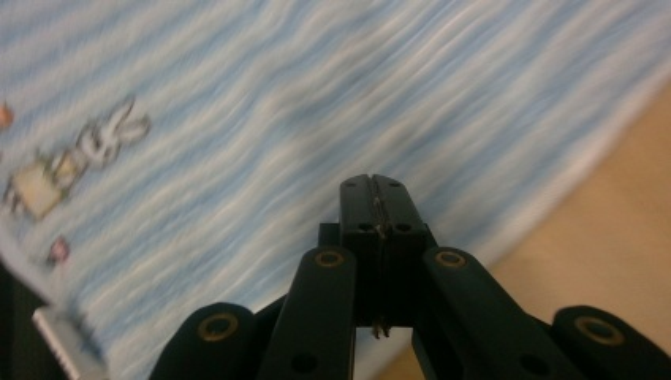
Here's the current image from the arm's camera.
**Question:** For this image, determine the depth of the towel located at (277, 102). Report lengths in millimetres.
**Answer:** 139

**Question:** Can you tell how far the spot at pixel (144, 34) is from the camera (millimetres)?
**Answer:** 147

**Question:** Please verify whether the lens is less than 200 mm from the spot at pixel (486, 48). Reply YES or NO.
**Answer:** YES

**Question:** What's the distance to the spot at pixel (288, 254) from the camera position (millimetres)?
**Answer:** 116

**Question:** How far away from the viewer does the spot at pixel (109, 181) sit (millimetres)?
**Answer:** 133

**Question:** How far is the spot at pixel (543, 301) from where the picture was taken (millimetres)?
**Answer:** 119

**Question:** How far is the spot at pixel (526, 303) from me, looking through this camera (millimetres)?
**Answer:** 120

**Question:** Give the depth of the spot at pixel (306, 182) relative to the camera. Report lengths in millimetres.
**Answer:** 131

